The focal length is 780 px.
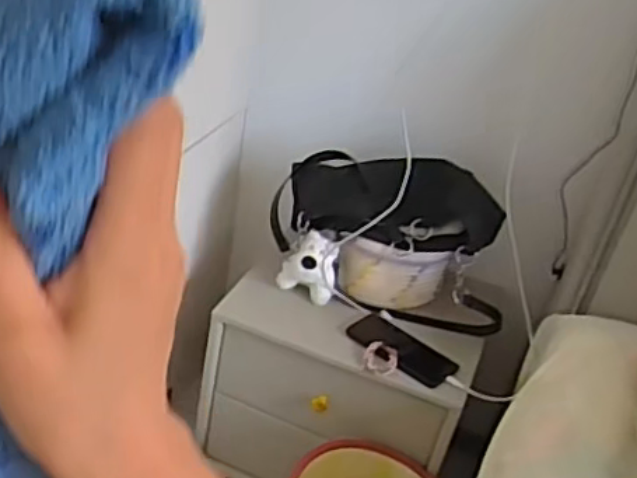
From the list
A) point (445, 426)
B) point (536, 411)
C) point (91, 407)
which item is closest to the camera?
point (91, 407)

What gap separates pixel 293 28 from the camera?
4.282 ft

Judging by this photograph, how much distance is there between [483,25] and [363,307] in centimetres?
46.0

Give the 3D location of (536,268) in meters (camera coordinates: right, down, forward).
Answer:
(0.360, 0.053, 1.378)

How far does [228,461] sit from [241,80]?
66.9 cm

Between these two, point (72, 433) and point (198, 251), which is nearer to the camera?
point (72, 433)

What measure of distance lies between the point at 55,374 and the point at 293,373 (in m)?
1.031

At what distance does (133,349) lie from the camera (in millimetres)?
231

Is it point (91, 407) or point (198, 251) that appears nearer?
point (91, 407)

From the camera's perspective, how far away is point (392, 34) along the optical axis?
119.4 cm

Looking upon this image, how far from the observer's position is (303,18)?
129.1 cm

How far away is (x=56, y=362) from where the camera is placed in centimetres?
21.8

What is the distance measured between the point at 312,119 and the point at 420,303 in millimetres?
356

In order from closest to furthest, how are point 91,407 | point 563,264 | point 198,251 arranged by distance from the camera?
point 91,407 < point 563,264 < point 198,251

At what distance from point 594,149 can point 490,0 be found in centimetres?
26.3

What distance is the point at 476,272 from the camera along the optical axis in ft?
4.366

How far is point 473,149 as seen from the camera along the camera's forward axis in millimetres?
1282

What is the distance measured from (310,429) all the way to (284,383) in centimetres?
8.7

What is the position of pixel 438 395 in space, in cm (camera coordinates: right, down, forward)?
(17.5, 23.5, 118.4)

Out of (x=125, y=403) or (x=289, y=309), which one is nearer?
(x=125, y=403)

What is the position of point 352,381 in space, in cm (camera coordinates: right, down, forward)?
(4.9, 22.1, 120.6)

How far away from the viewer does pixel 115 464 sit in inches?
9.20

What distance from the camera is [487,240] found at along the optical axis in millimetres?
1280
